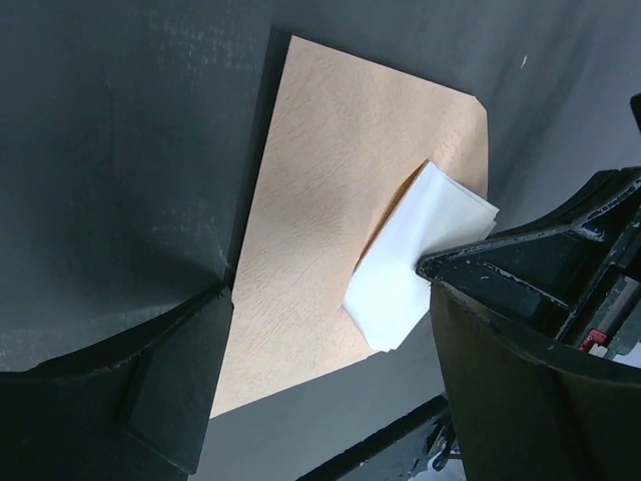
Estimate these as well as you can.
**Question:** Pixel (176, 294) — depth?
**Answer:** Approx. 138 mm.

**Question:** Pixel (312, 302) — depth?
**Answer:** Approx. 189 mm.

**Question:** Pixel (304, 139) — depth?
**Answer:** Approx. 140 mm.

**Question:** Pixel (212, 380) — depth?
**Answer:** Approx. 124 mm.

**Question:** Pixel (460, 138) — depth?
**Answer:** Approx. 197 mm.

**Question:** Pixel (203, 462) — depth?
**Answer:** Approx. 200 mm.

